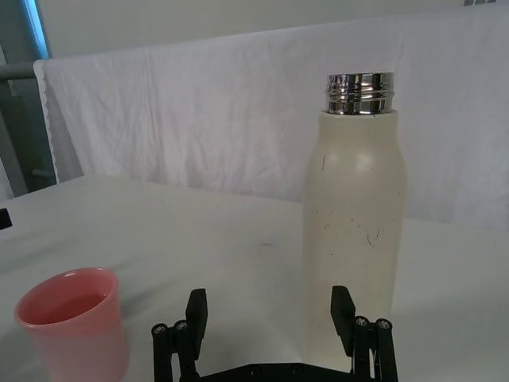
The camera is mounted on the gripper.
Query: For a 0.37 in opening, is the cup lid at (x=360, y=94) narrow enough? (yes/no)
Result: No.
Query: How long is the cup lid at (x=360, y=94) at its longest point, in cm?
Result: 3.4 cm.
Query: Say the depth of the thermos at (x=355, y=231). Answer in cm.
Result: 17.1 cm.
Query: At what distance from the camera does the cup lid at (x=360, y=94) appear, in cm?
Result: 15.8 cm.
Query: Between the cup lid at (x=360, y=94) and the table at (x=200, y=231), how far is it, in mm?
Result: 405 mm.
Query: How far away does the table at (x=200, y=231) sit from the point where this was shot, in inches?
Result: 20.4 in.
